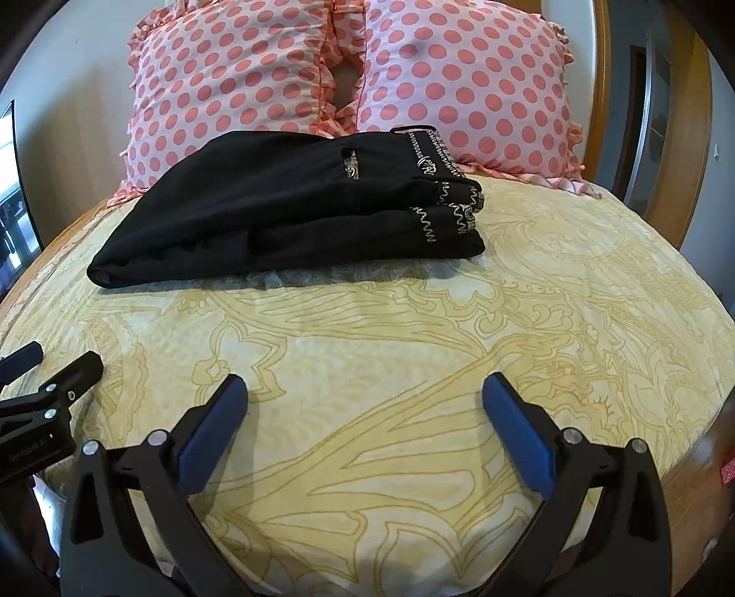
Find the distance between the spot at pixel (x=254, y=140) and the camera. 29.5 centimeters
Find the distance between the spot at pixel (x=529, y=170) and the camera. 42.7 centimeters
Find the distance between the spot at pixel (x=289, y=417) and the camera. 11.4 centimeters
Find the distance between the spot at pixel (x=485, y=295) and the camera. 17.7 centimeters
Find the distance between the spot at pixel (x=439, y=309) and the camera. 16.7 centimeters
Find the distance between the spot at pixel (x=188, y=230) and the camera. 18.9 centimeters
